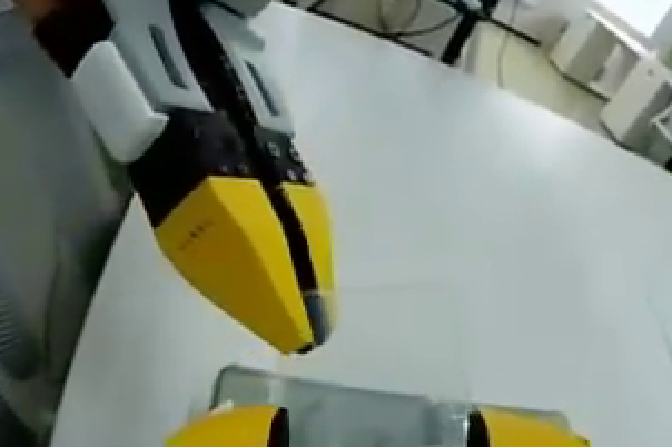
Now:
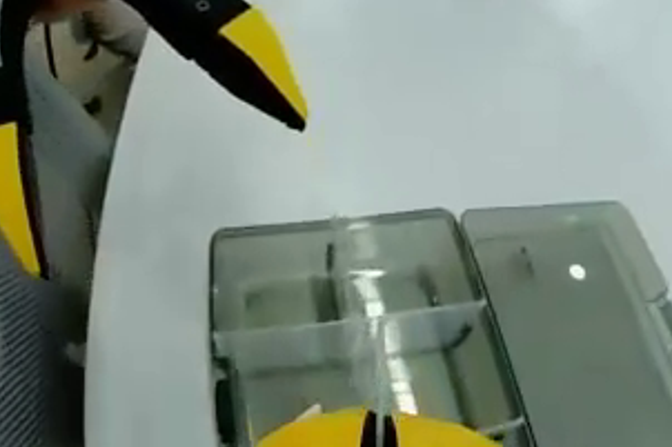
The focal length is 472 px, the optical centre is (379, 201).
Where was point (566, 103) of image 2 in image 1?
[533, 304]
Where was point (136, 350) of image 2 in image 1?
[105, 434]
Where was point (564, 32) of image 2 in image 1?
[546, 230]
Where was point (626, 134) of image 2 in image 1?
[578, 343]
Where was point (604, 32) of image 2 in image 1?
[581, 237]
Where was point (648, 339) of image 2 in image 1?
out of view
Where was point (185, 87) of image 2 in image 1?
hidden
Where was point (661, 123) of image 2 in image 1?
[610, 337]
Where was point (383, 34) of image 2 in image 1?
[391, 192]
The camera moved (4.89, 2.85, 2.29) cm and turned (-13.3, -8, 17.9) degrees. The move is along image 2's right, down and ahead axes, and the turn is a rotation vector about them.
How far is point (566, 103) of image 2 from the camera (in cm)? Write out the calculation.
Match in image 1: (533, 304)
Lens distortion: too large to triangulate
Depth ≈ 37.3 cm
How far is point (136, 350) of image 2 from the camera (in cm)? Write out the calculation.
Match in image 1: (105, 434)
Lens distortion: too large to triangulate
Depth ≈ 21.0 cm
